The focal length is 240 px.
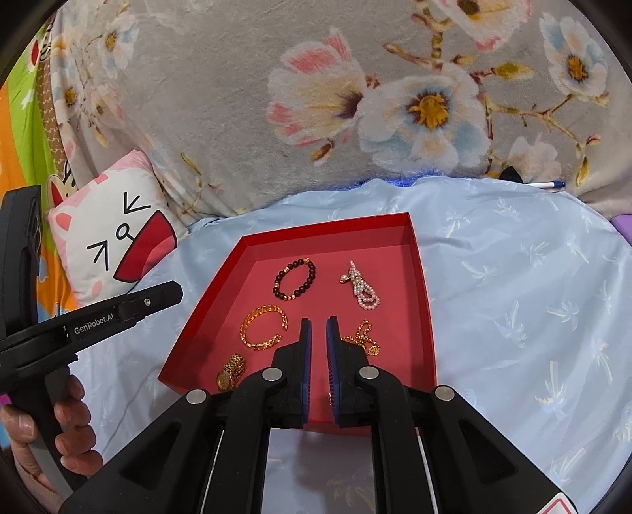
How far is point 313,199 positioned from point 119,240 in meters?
0.440

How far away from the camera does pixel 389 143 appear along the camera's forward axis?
1.174 feet

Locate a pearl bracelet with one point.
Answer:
[362,287]

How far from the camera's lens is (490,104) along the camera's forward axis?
0.241 metres

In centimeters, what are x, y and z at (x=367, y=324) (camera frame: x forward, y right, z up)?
(23.9, 5.0, -5.9)

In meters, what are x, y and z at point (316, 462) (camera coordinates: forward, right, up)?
(0.145, -0.001, -0.152)

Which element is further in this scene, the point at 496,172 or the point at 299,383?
the point at 496,172

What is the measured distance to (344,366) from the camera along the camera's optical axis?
0.084m

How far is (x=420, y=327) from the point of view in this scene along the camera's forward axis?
0.215 metres

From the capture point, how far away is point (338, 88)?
29.7 cm

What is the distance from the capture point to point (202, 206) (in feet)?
1.814

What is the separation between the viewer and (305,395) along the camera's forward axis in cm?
7.2

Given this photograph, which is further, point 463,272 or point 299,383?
point 463,272

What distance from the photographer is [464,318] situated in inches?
8.02

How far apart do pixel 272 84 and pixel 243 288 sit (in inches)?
12.67

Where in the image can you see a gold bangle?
(264, 327)

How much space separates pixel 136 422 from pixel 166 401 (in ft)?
0.200

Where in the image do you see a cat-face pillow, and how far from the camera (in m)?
(119, 245), 0.411 m

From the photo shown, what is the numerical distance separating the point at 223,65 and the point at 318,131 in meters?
0.207

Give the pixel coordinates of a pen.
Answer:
(547, 184)

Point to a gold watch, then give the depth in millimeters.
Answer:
[231,372], 215 millimeters

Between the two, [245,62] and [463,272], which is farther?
[245,62]

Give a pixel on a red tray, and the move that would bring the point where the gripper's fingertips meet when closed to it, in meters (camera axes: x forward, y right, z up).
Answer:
(425, 301), offset (0.055, 0.086, 0.008)
